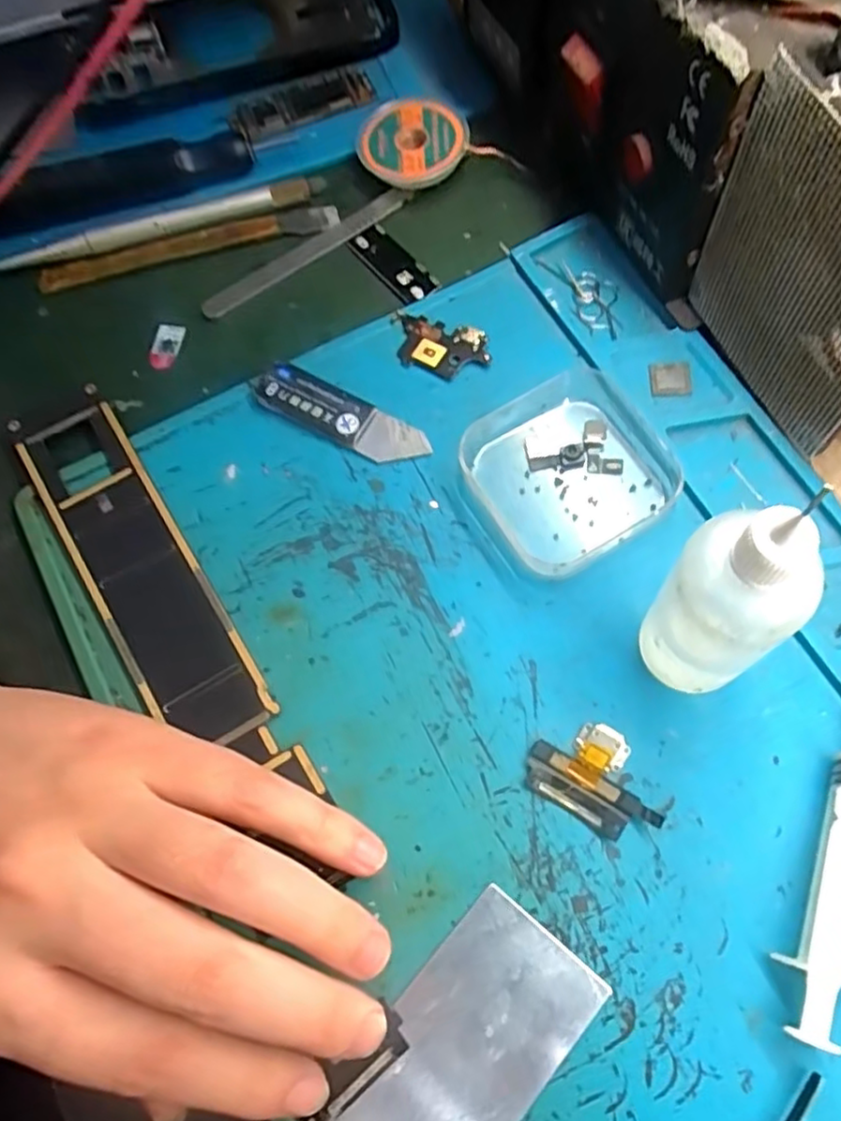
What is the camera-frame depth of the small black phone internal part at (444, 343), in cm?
24.5
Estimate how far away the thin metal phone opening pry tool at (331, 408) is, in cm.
23.5
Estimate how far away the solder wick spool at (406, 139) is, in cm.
26.5
